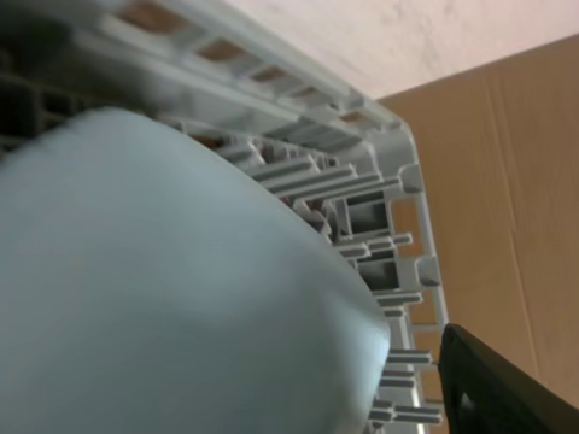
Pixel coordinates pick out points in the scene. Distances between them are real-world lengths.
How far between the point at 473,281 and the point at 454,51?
0.269 meters

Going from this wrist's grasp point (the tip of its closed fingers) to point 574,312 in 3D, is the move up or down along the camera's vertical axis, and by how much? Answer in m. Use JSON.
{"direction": "down", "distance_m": 0.070}

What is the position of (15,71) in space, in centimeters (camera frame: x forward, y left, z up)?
(16.3, 11.0, 5.9)

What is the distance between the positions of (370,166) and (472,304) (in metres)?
0.217

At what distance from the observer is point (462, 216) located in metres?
0.468

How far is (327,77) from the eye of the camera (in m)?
0.238

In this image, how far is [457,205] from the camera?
18.56 inches

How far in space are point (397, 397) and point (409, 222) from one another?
16.7 cm

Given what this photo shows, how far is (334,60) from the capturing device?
1.340 ft

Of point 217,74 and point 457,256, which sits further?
point 457,256

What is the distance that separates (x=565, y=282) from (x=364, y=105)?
1.037ft

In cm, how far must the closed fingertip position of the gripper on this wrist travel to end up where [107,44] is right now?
14.5

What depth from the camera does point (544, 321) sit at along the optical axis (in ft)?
1.377

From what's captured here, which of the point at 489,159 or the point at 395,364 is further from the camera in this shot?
the point at 489,159

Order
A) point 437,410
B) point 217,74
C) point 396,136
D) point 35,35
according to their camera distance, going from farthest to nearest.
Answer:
1. point 396,136
2. point 437,410
3. point 217,74
4. point 35,35

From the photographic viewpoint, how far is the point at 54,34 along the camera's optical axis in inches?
5.85

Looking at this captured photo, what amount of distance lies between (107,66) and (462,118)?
1.380ft

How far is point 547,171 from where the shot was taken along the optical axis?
0.419 meters

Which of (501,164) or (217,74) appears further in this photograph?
(501,164)

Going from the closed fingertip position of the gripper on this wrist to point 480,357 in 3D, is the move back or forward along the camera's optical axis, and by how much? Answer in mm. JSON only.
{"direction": "back", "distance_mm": 23}

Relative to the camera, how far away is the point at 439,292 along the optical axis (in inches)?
14.88

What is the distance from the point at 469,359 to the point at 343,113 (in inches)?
9.71

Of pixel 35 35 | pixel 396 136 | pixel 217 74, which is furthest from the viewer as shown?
pixel 396 136

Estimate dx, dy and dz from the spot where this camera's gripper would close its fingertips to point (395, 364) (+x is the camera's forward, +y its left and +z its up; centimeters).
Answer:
(26.2, -9.2, -10.2)

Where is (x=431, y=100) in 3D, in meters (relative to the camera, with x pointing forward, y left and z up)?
(0.492, -0.183, 0.150)

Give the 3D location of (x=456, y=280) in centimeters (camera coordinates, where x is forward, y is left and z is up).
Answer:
(47.2, -20.7, -7.8)

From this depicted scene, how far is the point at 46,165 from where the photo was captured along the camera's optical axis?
10.7 cm
